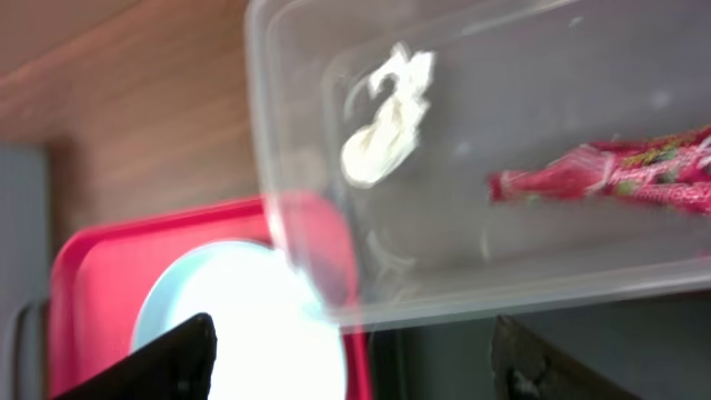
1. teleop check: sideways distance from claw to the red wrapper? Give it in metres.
0.172 meters to the right
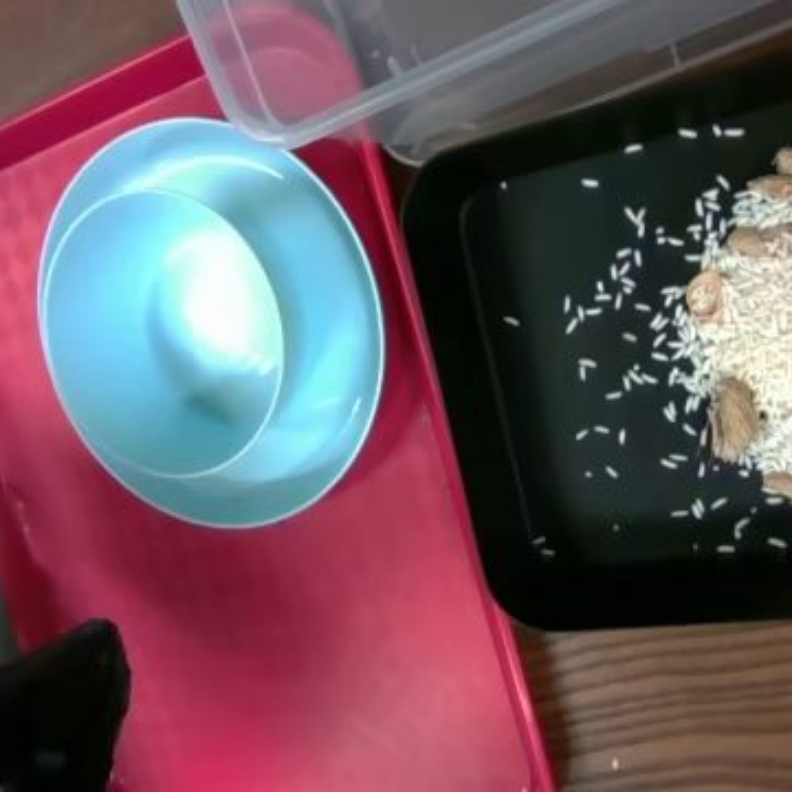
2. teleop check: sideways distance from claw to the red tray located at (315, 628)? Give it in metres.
0.079 meters to the left
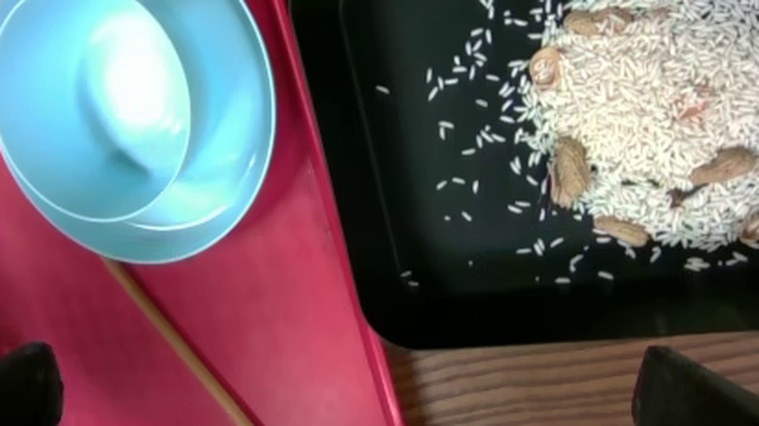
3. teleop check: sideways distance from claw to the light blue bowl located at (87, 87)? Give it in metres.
0.151 meters to the left
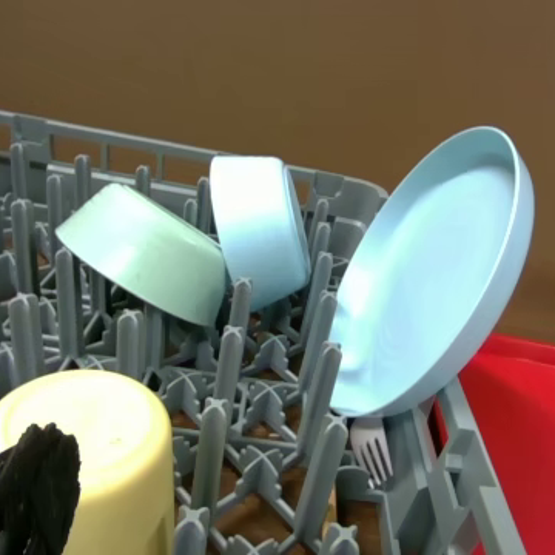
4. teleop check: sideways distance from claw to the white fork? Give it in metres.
0.029 meters to the right
